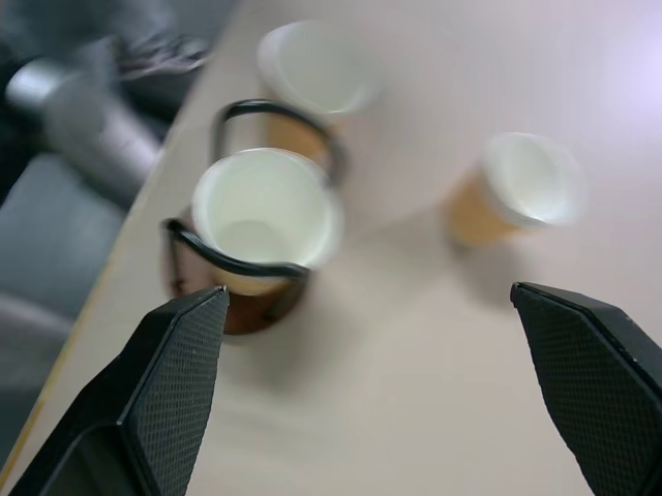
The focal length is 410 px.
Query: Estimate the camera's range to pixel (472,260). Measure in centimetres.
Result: 35.7cm
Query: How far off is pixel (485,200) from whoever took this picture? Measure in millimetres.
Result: 302mm
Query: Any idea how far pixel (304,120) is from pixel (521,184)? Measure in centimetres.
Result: 18.2cm
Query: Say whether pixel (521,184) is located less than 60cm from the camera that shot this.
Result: yes
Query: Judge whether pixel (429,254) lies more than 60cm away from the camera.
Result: no
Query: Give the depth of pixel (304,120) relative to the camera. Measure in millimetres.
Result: 255mm
